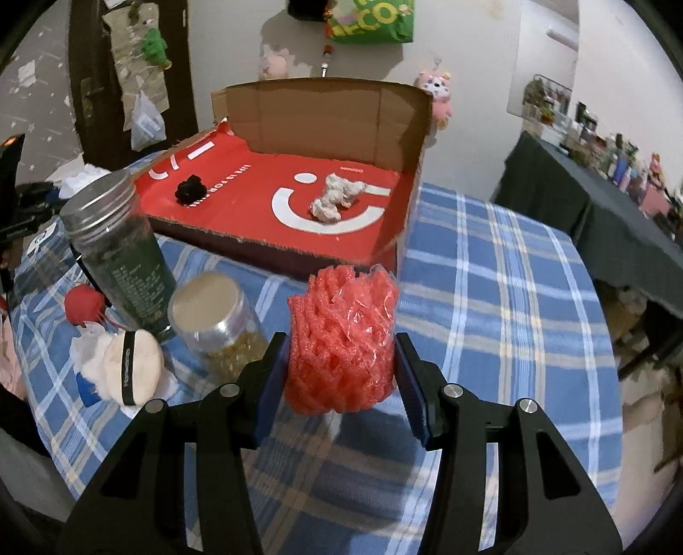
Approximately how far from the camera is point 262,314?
195 mm

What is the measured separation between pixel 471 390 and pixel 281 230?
227 mm

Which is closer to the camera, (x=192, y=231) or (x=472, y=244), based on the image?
(x=192, y=231)

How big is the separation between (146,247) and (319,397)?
0.14 metres

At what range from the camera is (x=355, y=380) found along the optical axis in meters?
0.09

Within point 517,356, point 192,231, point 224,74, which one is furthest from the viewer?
point 224,74

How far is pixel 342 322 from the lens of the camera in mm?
103

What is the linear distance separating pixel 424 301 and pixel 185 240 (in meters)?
0.23

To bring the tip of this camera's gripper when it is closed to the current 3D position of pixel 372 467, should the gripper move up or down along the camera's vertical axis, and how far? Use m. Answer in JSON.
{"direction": "down", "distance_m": 0.074}

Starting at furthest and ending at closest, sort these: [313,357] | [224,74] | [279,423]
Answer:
[224,74] > [279,423] > [313,357]

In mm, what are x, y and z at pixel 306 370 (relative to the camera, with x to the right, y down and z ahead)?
(-13, 38, 96)

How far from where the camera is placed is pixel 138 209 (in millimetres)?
127

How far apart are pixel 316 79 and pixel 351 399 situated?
40.7 centimetres

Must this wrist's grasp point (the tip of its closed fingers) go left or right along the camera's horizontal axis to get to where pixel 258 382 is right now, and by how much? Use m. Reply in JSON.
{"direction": "left", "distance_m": 0.028}

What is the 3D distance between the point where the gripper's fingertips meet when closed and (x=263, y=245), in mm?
103

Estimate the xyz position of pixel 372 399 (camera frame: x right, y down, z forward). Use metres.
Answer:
(0.013, 0.051, 0.096)

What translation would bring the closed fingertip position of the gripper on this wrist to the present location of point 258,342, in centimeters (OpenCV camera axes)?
(-4.5, 0.1, 0.5)

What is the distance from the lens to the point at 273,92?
13.69 inches

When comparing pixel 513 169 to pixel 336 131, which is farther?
pixel 513 169

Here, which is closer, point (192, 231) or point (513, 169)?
point (192, 231)

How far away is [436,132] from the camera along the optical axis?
1008 mm

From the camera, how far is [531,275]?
0.23 metres

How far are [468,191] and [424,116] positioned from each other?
3.258ft

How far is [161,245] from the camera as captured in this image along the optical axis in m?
0.24

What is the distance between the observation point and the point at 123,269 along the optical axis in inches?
4.85

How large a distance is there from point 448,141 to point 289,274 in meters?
1.13

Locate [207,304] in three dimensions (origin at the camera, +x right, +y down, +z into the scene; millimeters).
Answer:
(-61, 15, 110)
